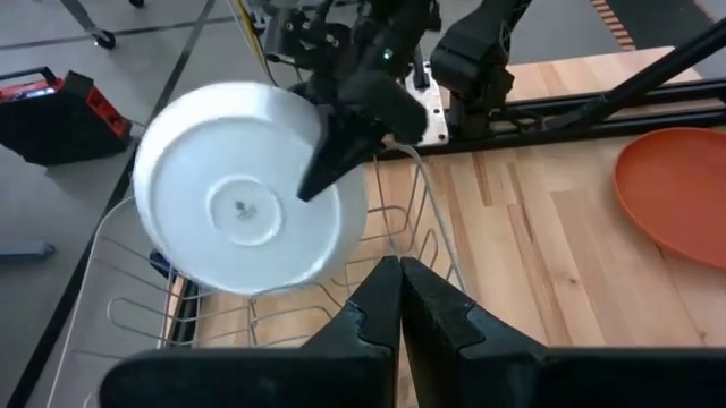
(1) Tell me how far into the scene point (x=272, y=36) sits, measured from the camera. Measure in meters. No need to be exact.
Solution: 0.26 meters.
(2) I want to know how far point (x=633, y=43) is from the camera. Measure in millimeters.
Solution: 1871 millimeters.
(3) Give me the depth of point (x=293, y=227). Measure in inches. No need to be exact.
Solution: 13 inches.
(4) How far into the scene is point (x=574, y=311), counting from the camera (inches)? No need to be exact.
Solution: 15 inches.
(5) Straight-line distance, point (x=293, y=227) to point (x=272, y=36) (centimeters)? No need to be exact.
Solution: 15 centimeters.
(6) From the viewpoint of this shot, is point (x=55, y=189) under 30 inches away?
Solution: No.
